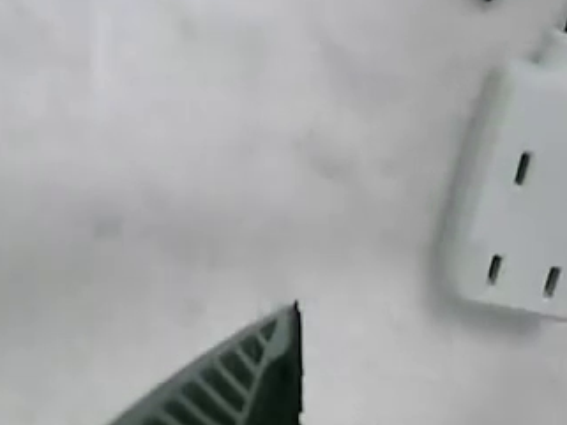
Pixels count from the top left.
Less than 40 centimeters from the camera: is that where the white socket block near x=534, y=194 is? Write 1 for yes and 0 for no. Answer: 1
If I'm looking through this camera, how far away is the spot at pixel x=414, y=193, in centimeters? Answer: 16.3 centimeters
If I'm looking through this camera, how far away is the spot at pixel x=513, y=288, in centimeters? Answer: 17.0 centimeters
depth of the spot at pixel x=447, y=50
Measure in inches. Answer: 5.9 inches
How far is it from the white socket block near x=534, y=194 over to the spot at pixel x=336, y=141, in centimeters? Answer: 4.2 centimeters
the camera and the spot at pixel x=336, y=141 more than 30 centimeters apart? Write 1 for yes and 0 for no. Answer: 0
